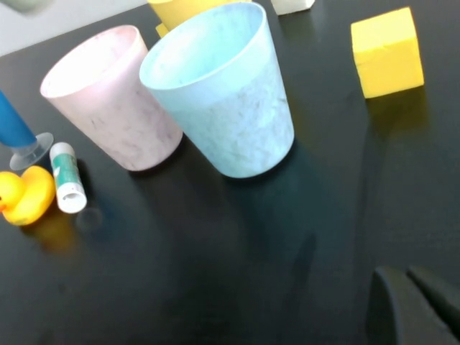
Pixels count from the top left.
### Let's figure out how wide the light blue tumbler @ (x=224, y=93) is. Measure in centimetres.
6.4

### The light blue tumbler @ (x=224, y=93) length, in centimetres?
9.5

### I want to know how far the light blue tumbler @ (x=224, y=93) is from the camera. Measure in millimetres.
204

